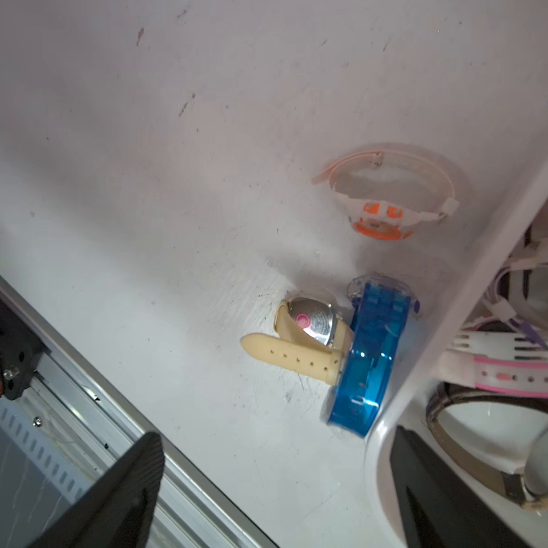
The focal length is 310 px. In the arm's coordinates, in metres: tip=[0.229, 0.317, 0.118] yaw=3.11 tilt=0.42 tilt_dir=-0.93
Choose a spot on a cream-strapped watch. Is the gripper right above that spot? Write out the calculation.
Cream-strapped watch: at (303, 342)
Spot straight below the gripper: (315, 369)
Offset right in the image ≈ -0.006 m
Offset up in the image ≈ 0.011 m
Image right, in the arm's axes = (cos(yaw), sin(yaw)) = (cos(3.11), sin(3.11)) = (-1.000, 0.032)
Image up, in the arm's axes = (-sin(yaw), cos(yaw)) = (-0.032, -1.000)
Move = offset right × image right + offset up × image up = -0.006 × (-1.000, 0.032) + 0.011 × (-0.032, -1.000) = (0.006, -0.011) m
Target = tip + move = (0.229, 0.317) + (0.006, -0.011) = (0.235, 0.306) m
Distance to move = √(0.006² + (-0.011)²) = 0.013 m
Lined up (within 0.02 m)? 0.013 < 0.02, so yes
